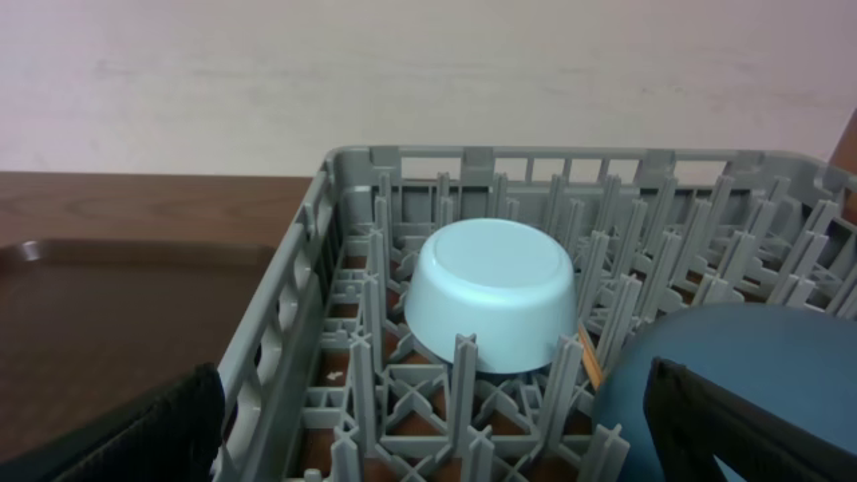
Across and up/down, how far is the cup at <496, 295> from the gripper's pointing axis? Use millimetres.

Right by 39 millimetres; down by 58 millimetres

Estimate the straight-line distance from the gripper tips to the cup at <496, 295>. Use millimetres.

153 millimetres

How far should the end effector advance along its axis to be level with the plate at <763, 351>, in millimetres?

94 millimetres

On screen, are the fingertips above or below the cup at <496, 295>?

Below

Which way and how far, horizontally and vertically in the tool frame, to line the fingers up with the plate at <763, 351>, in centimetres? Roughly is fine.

Right by 16 centimetres; down by 6 centimetres

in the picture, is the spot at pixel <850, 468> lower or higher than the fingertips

Lower

